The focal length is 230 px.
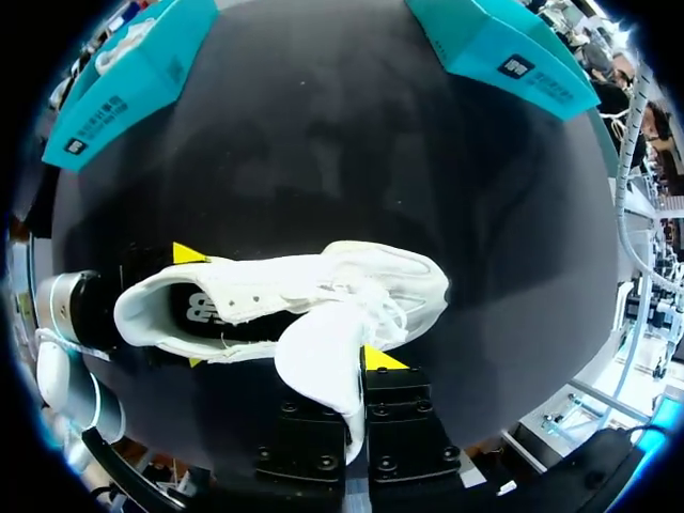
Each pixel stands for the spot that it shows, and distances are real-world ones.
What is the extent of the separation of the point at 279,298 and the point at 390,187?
0.549 feet

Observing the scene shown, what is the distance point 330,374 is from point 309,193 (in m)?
0.19

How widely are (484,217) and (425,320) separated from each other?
6.43 inches

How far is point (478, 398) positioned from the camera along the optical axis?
266 millimetres

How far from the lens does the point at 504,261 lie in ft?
0.84

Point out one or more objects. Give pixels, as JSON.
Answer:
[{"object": "raised tongue", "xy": [321, 358]}]

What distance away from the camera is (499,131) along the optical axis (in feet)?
0.82

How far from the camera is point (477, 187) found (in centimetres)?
24.7

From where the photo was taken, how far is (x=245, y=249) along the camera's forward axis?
0.711 ft

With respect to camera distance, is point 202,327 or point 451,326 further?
point 451,326

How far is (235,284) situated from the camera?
0.413 feet

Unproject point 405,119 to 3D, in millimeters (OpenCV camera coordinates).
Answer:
(59, -176, 231)

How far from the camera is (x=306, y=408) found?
0.229ft

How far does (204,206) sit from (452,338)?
13.17 inches

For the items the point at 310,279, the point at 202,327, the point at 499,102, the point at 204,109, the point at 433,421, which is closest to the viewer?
the point at 433,421

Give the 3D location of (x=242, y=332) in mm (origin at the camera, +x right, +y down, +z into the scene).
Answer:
(-101, 61, 171)

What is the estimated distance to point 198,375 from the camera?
21.3cm

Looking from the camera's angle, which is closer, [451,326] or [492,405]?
[451,326]
